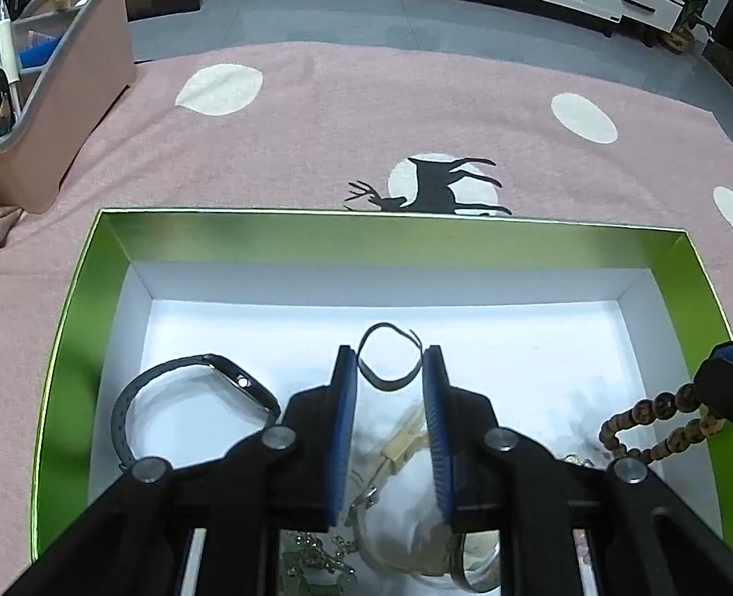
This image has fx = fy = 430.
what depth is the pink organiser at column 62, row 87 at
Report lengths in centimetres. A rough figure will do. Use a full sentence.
From the viewpoint of this photo, the pink organiser at column 62, row 87 is 20 cm away.
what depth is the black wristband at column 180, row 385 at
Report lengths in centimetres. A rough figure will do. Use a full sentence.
From the viewpoint of this photo, the black wristband at column 180, row 385 is 18 cm away.
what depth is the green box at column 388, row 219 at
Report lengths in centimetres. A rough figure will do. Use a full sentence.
From the viewpoint of this photo, the green box at column 388, row 219 is 16 cm away.
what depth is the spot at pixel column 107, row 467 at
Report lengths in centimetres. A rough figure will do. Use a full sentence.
From the viewpoint of this photo, the spot at pixel column 107, row 467 is 14 cm away.
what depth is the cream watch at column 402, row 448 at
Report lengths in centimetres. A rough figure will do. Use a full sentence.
From the viewpoint of this photo, the cream watch at column 402, row 448 is 17 cm away.
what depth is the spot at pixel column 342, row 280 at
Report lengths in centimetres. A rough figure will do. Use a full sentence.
From the viewpoint of this photo, the spot at pixel column 342, row 280 is 19 cm away.
